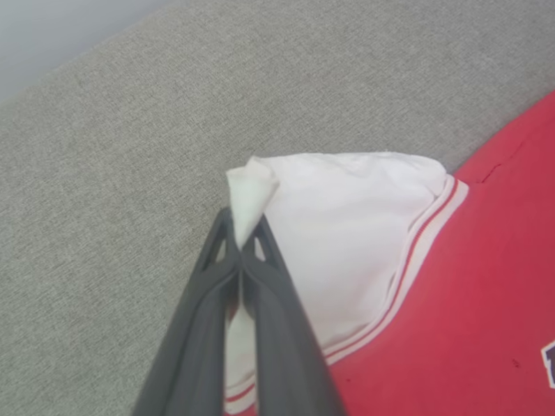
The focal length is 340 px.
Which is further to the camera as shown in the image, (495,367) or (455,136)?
(455,136)

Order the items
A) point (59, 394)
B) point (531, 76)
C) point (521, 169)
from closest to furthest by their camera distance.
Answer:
point (59, 394) < point (521, 169) < point (531, 76)

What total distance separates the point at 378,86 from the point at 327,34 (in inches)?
2.27

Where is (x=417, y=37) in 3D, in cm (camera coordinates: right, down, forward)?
(10.1, -12.4, 24.6)

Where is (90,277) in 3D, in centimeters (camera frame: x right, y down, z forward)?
(-10.7, 4.0, 18.9)

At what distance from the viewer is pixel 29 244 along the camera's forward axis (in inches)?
7.67

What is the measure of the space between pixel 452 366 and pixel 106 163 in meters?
0.232

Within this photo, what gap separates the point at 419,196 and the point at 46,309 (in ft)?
0.717

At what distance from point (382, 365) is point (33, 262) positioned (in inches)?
8.05

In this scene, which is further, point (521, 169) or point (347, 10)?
point (347, 10)

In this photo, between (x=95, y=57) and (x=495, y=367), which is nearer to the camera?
(x=495, y=367)

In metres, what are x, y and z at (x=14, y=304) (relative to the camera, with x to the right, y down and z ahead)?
(-0.150, 0.055, 0.184)

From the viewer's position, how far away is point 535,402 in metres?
0.181

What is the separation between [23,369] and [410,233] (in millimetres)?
223

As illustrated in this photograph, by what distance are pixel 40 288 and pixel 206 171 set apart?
0.117 meters

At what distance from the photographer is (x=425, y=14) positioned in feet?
0.831

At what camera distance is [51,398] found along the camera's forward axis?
6.68 inches

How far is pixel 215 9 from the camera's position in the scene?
0.263 m

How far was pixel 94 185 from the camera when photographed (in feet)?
0.681

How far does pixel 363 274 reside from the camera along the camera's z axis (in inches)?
7.31

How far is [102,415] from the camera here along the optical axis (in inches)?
6.65

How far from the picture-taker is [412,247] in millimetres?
195

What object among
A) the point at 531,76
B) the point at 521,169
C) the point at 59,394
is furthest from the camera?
the point at 531,76
